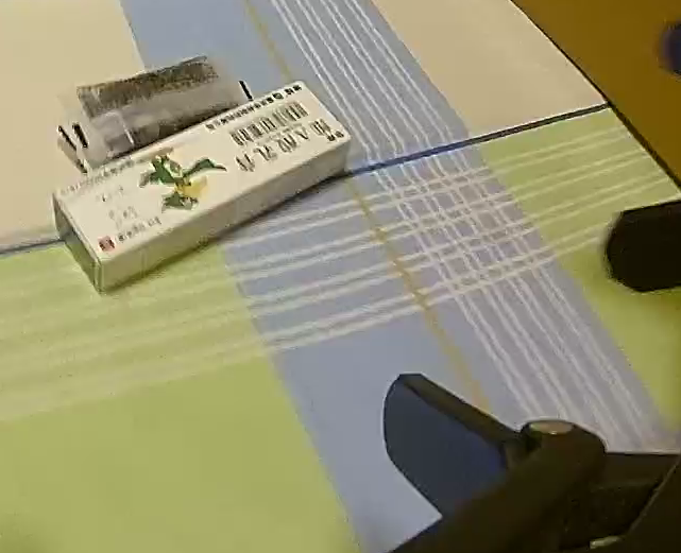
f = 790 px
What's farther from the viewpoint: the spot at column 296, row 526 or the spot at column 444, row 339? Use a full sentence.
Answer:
Of the spot at column 296, row 526 and the spot at column 444, row 339, the camera is farther from the spot at column 444, row 339.
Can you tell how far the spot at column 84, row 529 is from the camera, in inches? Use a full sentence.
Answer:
Judging by eye, the spot at column 84, row 529 is 9.8 inches from the camera.
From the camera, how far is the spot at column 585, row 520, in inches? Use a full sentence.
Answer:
The distance from the camera to the spot at column 585, row 520 is 3.7 inches.
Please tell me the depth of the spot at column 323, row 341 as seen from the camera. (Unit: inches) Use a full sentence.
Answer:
The spot at column 323, row 341 sits 12.4 inches from the camera.
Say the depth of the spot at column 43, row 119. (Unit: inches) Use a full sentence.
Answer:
The range from the camera to the spot at column 43, row 119 is 13.8 inches.
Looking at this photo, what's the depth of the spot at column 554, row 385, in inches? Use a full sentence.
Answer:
In camera coordinates, the spot at column 554, row 385 has a depth of 12.8 inches.
